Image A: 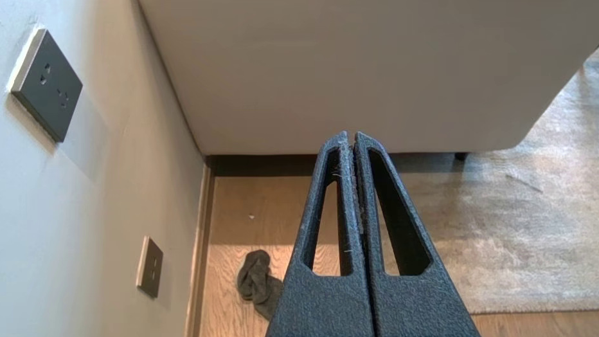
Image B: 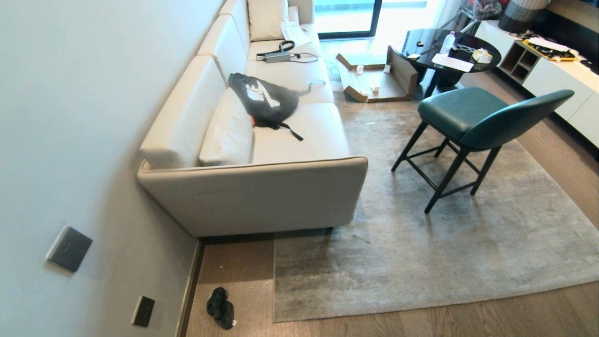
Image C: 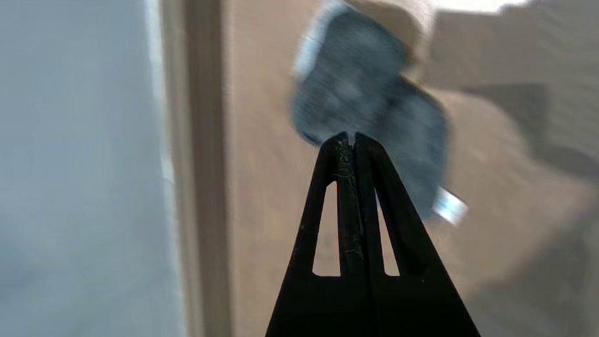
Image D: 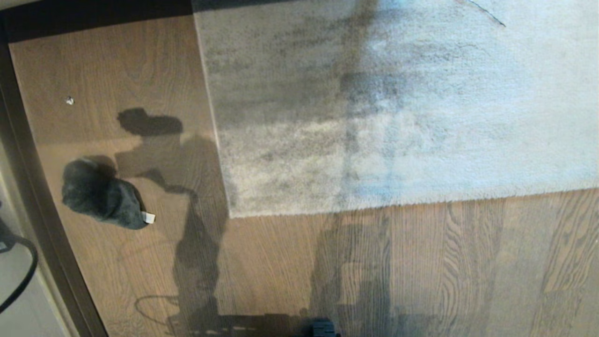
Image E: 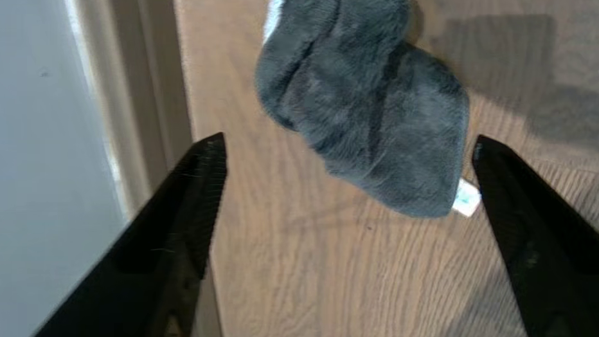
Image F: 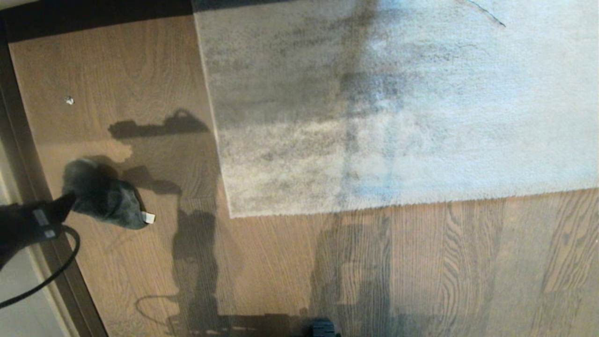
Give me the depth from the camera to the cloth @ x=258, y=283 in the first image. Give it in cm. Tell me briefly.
Roughly 101.4 cm from the viewpoint.
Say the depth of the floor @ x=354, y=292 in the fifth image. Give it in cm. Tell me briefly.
I'd say 37.2 cm.
